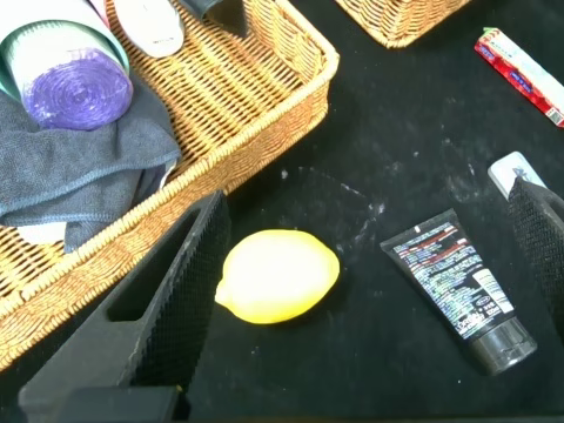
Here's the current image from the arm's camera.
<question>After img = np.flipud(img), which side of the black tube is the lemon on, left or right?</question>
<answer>Left.</answer>
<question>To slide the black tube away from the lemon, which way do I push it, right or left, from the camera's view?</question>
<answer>Right.</answer>
